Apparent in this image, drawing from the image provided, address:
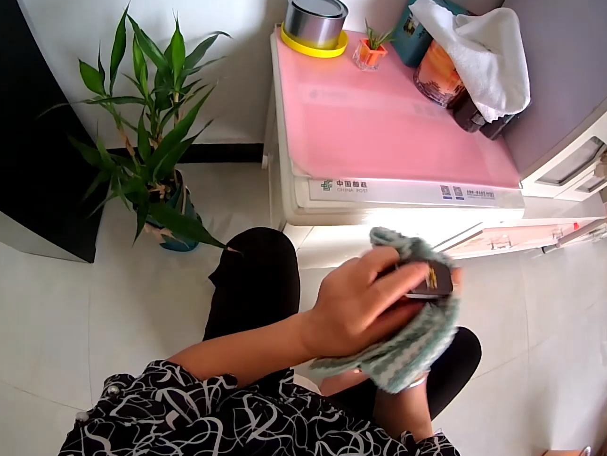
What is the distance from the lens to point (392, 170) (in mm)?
364

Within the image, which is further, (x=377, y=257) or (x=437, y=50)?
(x=437, y=50)

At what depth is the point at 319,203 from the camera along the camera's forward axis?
32.6 cm

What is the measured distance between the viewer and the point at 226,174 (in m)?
1.180

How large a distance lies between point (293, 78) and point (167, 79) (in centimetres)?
20.2

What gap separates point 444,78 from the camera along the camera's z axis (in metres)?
0.391

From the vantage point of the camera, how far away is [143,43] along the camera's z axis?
32.1 centimetres

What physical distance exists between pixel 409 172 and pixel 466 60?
0.661 ft

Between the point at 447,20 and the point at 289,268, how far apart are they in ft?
1.593

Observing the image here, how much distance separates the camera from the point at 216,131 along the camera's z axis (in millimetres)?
766

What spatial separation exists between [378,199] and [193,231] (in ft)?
0.794

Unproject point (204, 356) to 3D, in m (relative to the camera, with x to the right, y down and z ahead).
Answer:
(-0.101, 0.138, 0.274)

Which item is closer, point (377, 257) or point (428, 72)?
point (377, 257)

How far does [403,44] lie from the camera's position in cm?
44.8

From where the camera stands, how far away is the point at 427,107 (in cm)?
42.7

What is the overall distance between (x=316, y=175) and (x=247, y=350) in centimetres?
20.9

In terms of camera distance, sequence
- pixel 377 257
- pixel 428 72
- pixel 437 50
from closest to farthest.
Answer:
pixel 377 257 < pixel 437 50 < pixel 428 72

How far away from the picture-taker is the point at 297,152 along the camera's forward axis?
341mm

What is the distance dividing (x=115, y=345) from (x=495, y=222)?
3.254 ft

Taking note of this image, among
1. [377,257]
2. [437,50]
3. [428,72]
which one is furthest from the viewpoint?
[428,72]

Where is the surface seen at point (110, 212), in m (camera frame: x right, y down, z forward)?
(-0.576, -0.043, 0.726)

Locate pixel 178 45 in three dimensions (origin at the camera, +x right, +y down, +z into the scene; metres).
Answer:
(-0.169, -0.257, 0.318)
